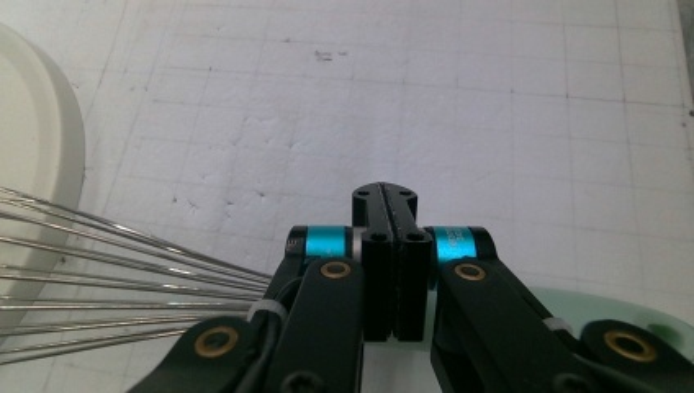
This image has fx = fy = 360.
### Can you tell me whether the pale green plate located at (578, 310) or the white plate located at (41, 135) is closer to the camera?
the pale green plate

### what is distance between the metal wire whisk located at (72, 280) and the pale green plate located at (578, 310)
20.1cm

